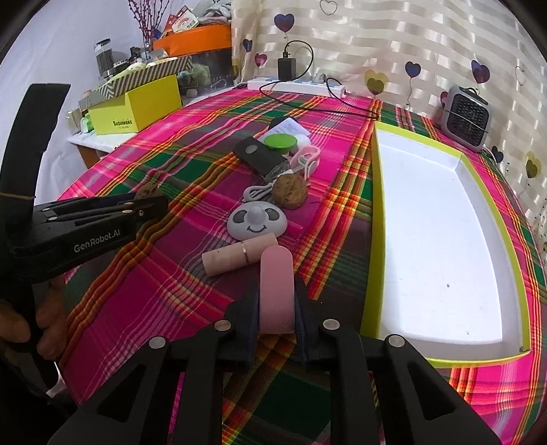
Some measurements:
- Which is at a greater distance from the camera, the point at <147, 289> or the point at <205, 97>?
- The point at <205, 97>.
- How far away from the viewer does the point at <250, 358> sit? No need to be exact.
- 7 cm.
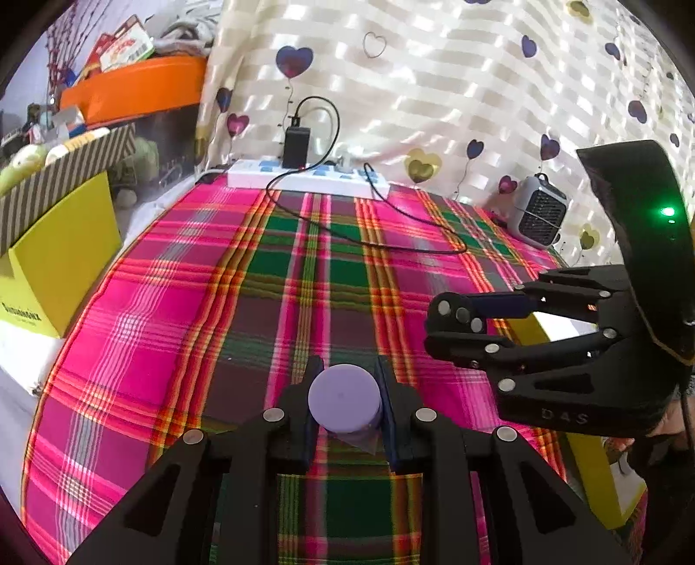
- Which is at a greater distance from the camera, the point at <372, 413> or the point at <338, 180>?
- The point at <338, 180>.
- How far away from the viewer does the point at <378, 270> sit? No need to be exact.
- 27 cm.
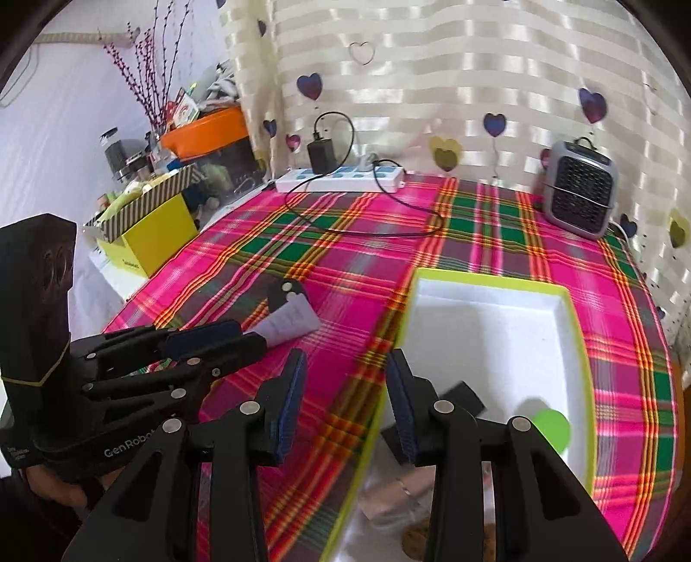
- Which is at a greater distance from the camera, the point at <277, 171> or the point at <403, 112>?
- The point at <277, 171>.
- How far away from the viewer does the point at <371, 398> sit? No need to be exact.
- 19 cm.
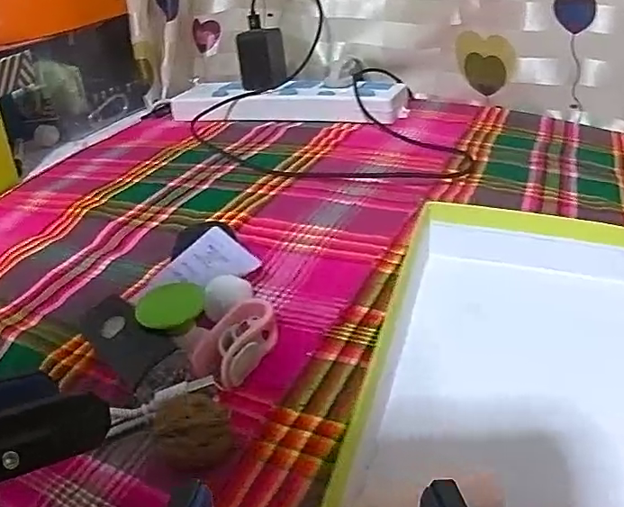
- Which is at a greater distance from the camera, the point at <135, 95> or the point at <551, 390>?
- The point at <135, 95>.
- How far away from the viewer does the point at <143, 413> sit? No need to be exact.
- 22 cm.
